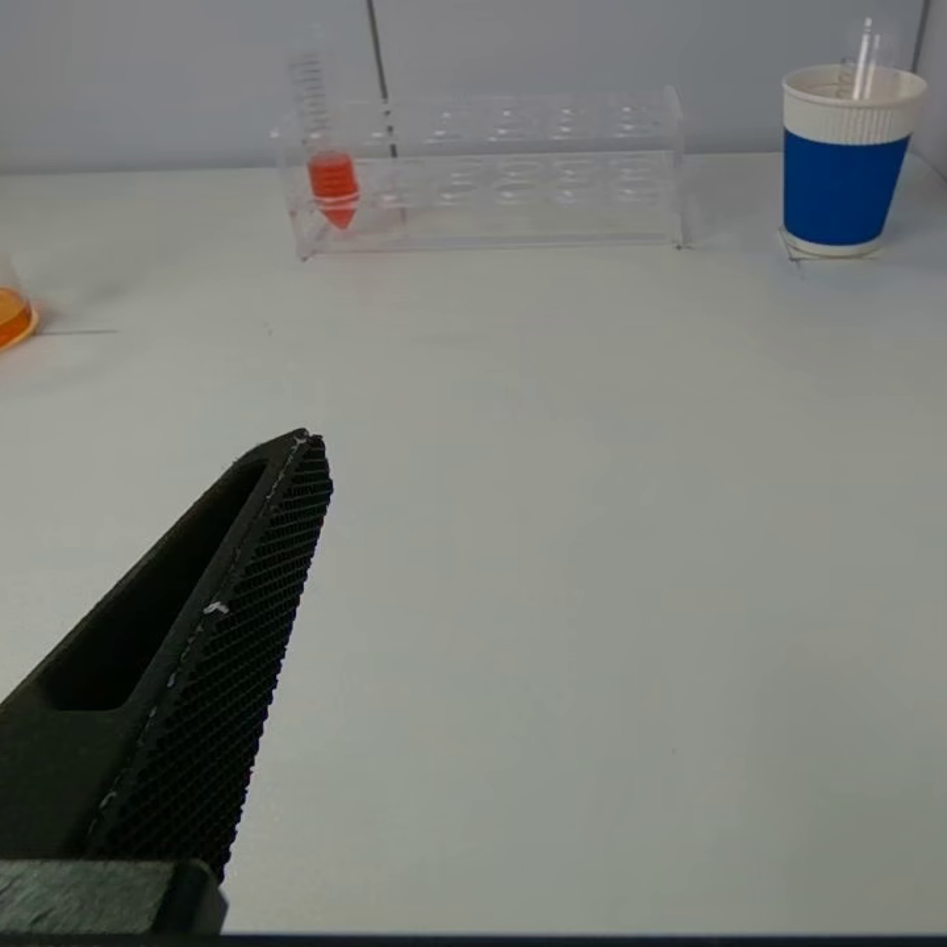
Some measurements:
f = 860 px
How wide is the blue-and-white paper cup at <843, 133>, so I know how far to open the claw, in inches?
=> approximately 2.5 in
